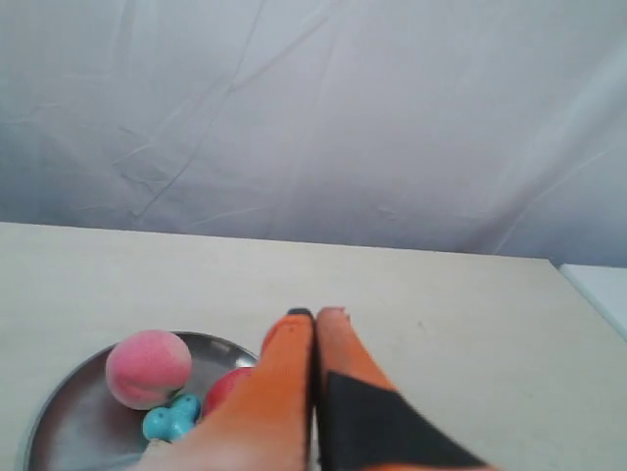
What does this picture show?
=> A blurry orange and black gripper reaches over a pale tabletop toward a dark round dish holding a few colourful objects, with a pale sheet hanging behind.
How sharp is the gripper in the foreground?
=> Blurry and out of focus.
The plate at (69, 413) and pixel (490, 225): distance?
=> 0.910 metres.
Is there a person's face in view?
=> No, there is no face in view.
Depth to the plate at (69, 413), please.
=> 0.463 metres.
